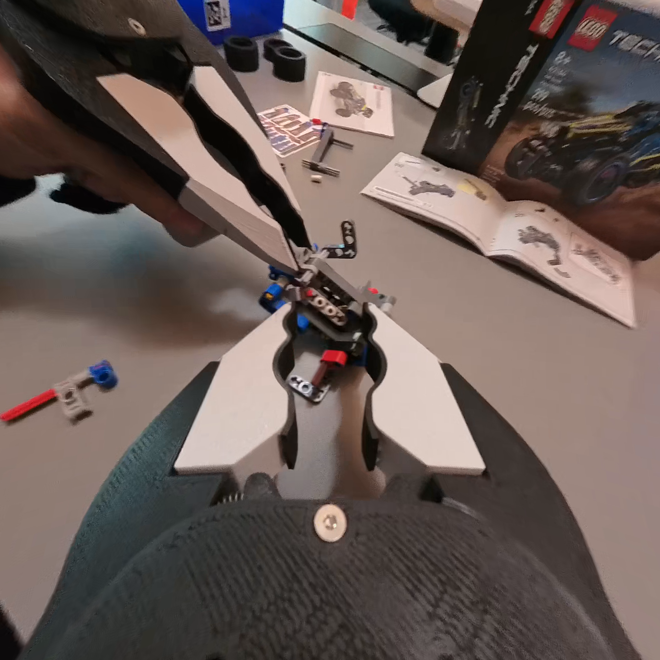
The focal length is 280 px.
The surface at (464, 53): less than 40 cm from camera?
yes
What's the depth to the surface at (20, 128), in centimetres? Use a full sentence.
The distance between the lens and the surface at (20, 128) is 10.8 cm.
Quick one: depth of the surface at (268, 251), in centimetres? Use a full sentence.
The range from the camera to the surface at (268, 251) is 14.1 cm.
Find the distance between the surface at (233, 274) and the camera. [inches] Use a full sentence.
The z-distance from the camera to the surface at (233, 274) is 8.1 in.
